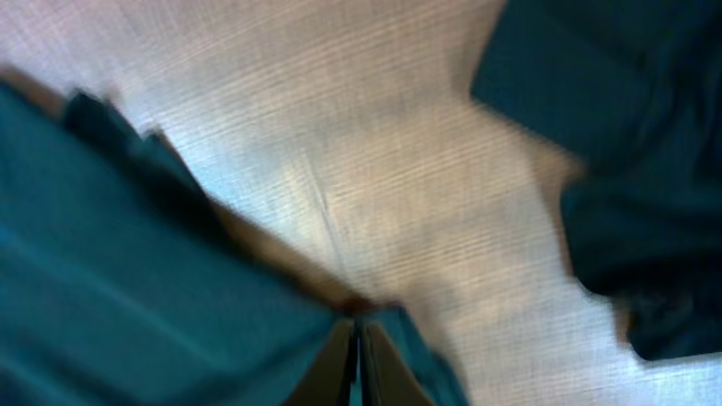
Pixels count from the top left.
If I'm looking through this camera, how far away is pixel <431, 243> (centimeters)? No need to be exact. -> Roughly 17 cm from the viewpoint.
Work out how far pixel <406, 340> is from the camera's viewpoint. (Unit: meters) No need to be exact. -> It's roughly 0.17 m from the lens.
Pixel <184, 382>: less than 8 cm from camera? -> no
